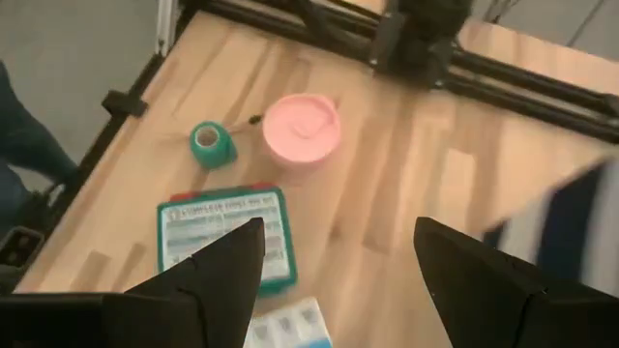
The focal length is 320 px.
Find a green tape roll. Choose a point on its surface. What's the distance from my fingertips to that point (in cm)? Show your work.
Where the fingertips would meet: pixel (340, 230), depth ≈ 10.9 cm
Green tape roll: pixel (211, 144), depth ≈ 40.7 cm
Forward = object depth - fingertip depth = 40.7 - 10.9 = 29.8 cm
Right of the fingertips ≈ -13.7 cm
Down from the fingertips ≈ -6.0 cm
Distance = √(forward² + right² + down²) = √(29.8² + (-13.7)² + (-6.0)²) = 33.3 cm
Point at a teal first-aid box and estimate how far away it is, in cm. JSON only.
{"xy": [198, 217], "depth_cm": 35.4}
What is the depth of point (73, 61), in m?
1.366
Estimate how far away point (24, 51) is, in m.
1.366
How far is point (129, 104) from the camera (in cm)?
44.5
